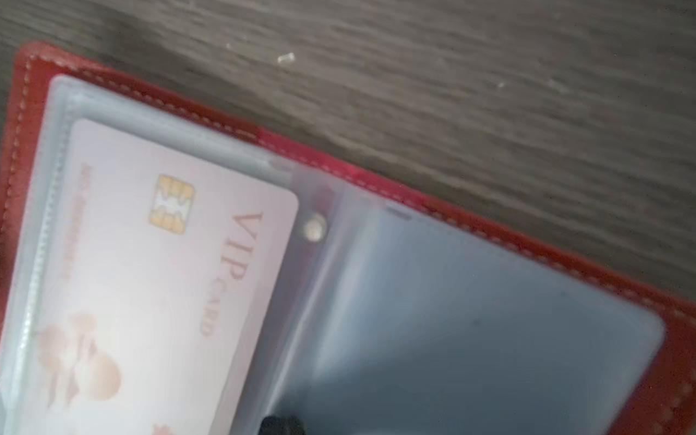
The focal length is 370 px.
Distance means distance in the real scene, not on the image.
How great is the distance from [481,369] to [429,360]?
0.011m

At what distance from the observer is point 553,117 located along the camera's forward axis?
81mm

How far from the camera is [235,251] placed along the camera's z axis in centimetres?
8.0

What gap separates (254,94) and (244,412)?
2.91 inches

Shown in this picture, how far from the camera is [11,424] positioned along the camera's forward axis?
0.086 m

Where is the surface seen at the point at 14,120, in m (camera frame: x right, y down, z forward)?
(-0.094, -0.025, 0.090)

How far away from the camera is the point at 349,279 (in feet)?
0.272

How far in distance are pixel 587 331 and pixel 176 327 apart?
0.289 ft

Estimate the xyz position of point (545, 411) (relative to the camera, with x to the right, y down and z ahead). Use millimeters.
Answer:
(40, 38, 83)

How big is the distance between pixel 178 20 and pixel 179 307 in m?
0.068

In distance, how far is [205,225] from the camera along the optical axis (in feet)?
0.261

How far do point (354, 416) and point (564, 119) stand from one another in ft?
0.244

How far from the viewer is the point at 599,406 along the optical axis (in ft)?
0.270

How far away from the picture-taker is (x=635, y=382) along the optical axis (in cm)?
8.1

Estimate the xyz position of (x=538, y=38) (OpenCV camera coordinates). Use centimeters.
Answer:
(3.7, -3.3, 8.0)

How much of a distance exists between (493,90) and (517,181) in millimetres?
18

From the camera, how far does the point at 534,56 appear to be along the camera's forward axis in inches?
3.17

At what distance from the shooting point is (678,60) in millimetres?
77
